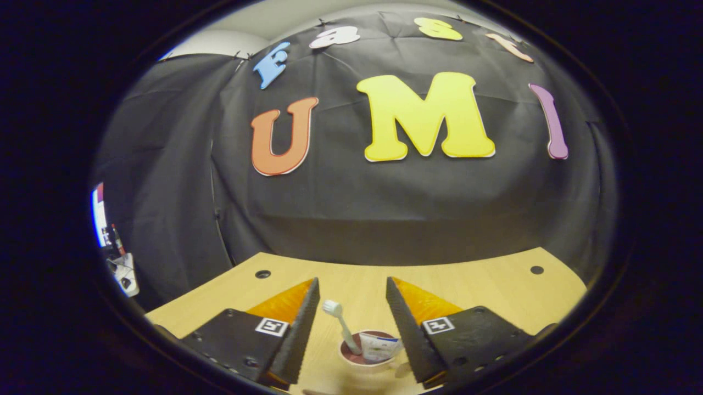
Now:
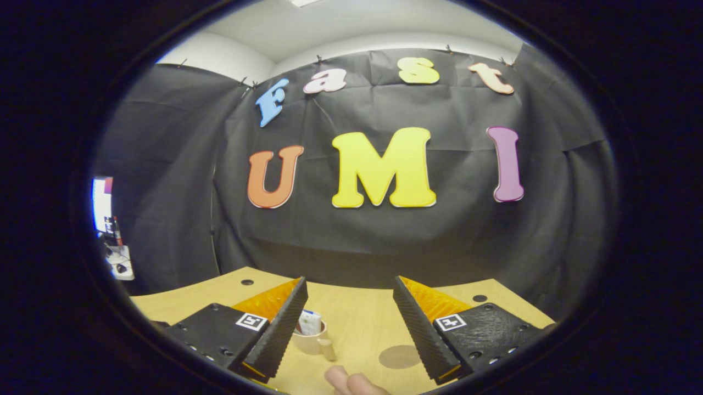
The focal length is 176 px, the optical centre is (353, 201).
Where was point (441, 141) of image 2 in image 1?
[485, 90]
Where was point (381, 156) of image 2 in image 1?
[423, 98]
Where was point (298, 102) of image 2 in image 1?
[305, 58]
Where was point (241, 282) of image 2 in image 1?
[256, 274]
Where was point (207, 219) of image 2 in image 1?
[209, 201]
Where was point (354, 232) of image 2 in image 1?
[401, 194]
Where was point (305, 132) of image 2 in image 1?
[318, 83]
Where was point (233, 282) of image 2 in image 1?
[247, 276]
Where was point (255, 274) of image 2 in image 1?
[271, 261]
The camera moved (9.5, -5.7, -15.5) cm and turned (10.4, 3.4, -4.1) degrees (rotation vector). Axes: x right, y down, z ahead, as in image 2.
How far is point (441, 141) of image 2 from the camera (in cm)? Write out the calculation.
Match in image 1: (485, 90)
Lens distortion: too large to triangulate
Estimated depth ≈ 54.8 cm
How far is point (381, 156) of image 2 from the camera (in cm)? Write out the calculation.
Match in image 1: (423, 98)
Lens distortion: too large to triangulate
Estimated depth ≈ 62.7 cm
